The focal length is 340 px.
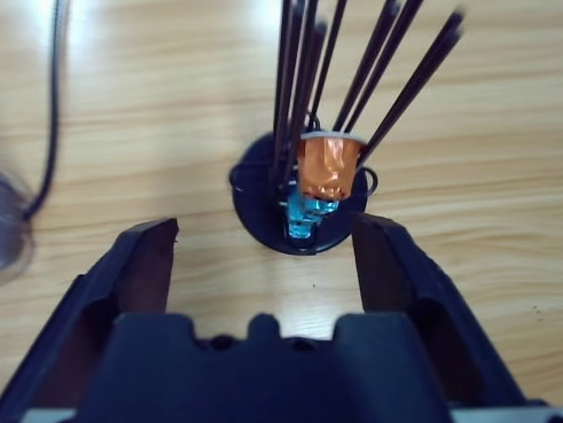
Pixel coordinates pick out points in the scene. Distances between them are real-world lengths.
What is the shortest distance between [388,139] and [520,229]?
0.132 meters

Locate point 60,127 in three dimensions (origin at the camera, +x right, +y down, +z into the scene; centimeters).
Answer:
(-19.1, -7.2, 29.0)

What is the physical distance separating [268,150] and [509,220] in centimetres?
20.9

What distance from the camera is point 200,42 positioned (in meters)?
0.321

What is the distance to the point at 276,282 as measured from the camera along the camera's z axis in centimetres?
26.7

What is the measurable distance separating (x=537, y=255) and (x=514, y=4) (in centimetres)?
24.7

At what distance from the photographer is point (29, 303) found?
0.250 meters

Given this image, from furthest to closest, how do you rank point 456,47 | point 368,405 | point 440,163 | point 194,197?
1. point 456,47
2. point 440,163
3. point 194,197
4. point 368,405

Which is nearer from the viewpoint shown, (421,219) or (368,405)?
(368,405)

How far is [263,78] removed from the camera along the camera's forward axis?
0.315 meters

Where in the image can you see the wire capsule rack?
(314, 194)

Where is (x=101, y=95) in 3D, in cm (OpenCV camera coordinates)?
(-15.9, -10.2, 30.1)

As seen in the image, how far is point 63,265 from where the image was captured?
25.9cm

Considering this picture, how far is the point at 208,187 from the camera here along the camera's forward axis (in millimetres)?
285

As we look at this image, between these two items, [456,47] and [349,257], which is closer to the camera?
[349,257]

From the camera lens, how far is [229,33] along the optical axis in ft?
1.066

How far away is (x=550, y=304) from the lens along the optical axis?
27.7 cm

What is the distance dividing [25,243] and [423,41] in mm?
384
